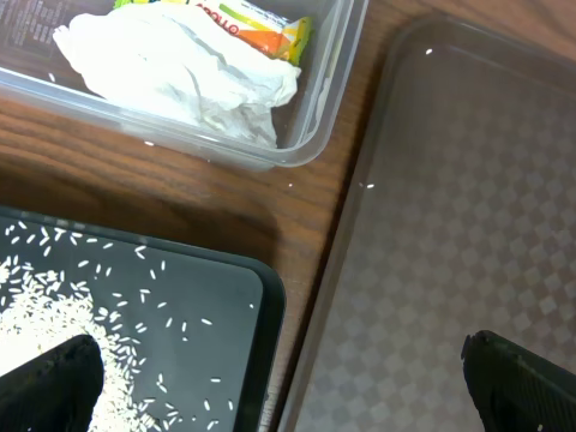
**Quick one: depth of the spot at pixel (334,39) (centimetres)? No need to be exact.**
about 20 centimetres

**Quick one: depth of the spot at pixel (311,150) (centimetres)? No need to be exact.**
about 18 centimetres

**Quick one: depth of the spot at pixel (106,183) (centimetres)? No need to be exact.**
about 26 centimetres

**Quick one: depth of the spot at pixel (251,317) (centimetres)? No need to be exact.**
about 26 centimetres

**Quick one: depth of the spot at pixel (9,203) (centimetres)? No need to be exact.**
about 25 centimetres

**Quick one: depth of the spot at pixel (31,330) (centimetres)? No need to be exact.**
about 24 centimetres

